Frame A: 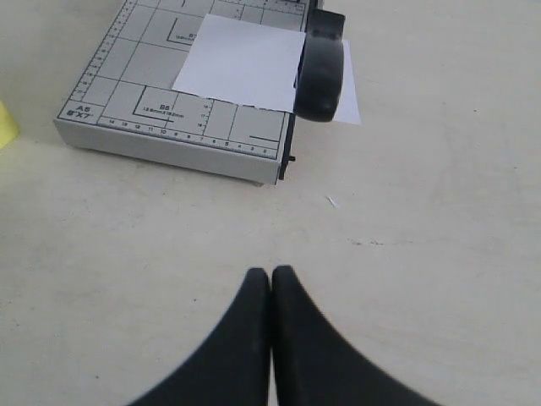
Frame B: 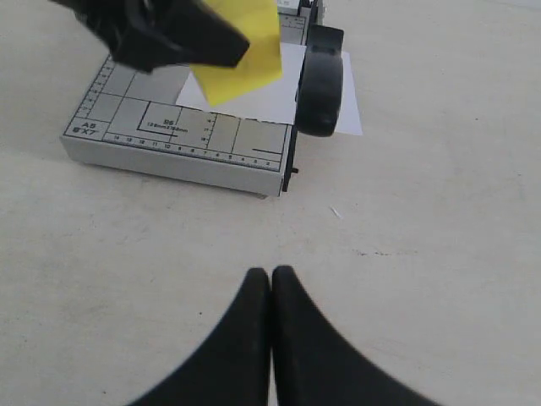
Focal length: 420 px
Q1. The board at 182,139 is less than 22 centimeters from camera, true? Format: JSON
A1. {"estimate": false}

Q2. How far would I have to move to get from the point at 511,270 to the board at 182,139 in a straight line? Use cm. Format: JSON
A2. {"estimate_cm": 28.4}

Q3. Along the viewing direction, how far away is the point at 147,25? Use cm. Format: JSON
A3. {"estimate_cm": 22.6}

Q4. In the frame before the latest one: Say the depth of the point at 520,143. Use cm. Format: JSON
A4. {"estimate_cm": 41.4}

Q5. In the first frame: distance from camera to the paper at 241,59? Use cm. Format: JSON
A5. {"estimate_cm": 38.3}

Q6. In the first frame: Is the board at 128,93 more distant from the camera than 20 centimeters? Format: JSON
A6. {"estimate": true}

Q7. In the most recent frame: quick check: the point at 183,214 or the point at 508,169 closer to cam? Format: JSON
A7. {"estimate": "point at 183,214"}

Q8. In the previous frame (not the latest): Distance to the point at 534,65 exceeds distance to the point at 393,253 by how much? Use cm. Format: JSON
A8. {"estimate_cm": 15.5}

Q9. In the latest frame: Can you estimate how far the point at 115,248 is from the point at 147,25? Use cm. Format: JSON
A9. {"estimate_cm": 17.1}

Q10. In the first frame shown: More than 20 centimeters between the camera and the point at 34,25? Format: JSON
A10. {"estimate": true}

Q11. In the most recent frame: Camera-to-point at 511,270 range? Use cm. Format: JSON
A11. {"estimate_cm": 33.6}

